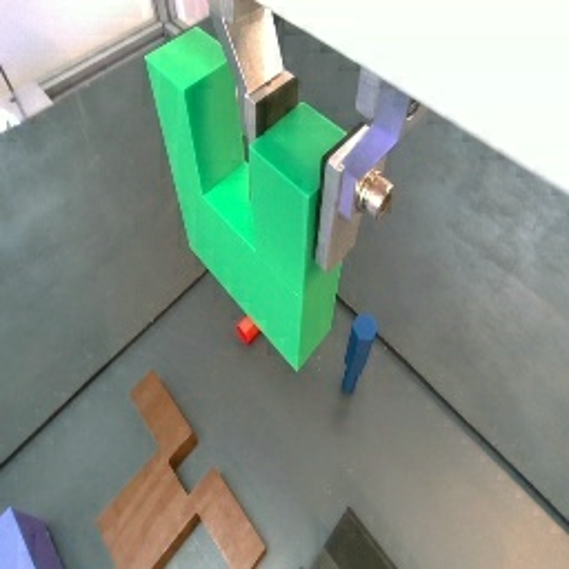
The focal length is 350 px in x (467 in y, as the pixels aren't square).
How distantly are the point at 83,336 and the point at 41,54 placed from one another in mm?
561

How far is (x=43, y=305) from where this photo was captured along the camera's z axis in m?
0.368

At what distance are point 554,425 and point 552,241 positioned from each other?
13.0 centimetres

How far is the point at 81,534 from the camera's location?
0.332 metres

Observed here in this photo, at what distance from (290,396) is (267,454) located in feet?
0.177

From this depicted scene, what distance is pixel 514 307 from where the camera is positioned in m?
0.305

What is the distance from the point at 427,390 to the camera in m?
0.393

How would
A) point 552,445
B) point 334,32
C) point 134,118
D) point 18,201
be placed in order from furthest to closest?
point 134,118 → point 18,201 → point 552,445 → point 334,32

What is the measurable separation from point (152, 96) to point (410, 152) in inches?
11.79

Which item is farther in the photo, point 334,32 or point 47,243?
point 47,243

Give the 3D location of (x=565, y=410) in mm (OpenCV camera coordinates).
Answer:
(249, 80, 299)

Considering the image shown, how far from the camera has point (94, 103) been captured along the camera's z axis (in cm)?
38.4

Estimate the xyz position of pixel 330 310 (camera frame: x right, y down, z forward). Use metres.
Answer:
(0.029, 0.010, 0.193)

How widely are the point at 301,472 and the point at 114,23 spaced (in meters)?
0.817

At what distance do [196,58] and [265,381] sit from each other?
28.8 cm

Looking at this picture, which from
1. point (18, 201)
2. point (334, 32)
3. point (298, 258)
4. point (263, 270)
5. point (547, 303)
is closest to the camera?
point (334, 32)

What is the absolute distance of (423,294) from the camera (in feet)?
1.235

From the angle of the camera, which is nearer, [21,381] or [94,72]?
[21,381]

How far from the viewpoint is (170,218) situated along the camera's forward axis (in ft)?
1.433

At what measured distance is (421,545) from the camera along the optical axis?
1.068 feet

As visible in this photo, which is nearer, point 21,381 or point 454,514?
point 454,514

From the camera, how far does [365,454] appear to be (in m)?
0.363

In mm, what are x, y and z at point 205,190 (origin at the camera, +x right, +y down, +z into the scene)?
(-39, -40, 190)
